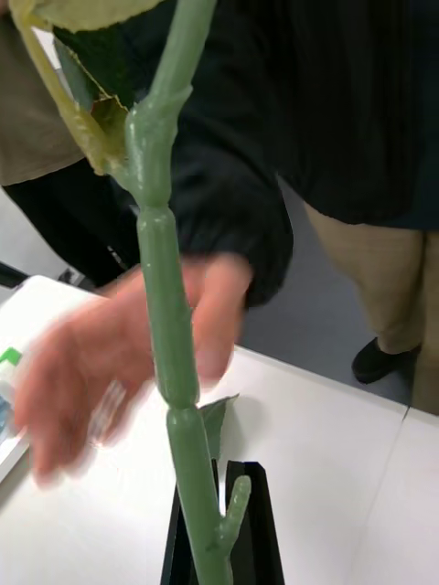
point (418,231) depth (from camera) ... 50.1cm
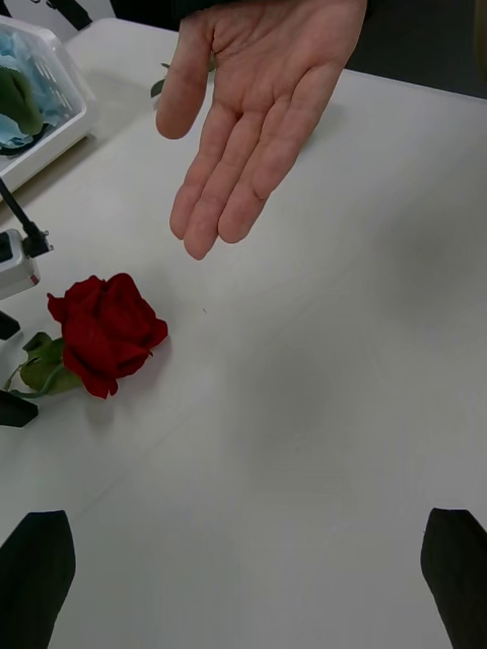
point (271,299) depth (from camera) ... 30.9cm
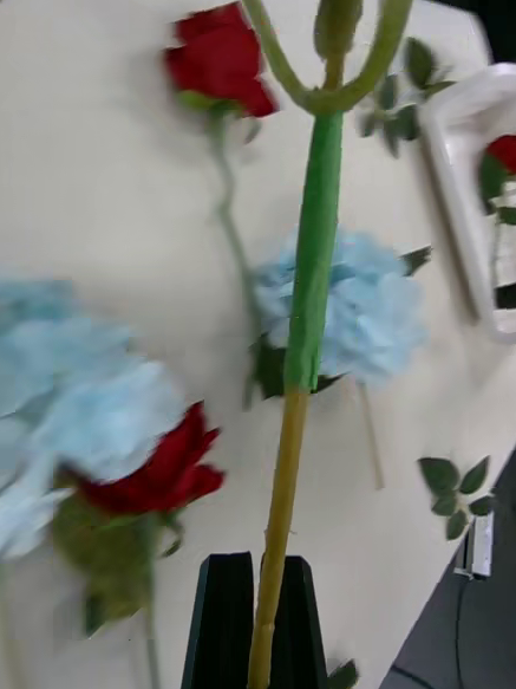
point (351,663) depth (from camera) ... 41.8cm
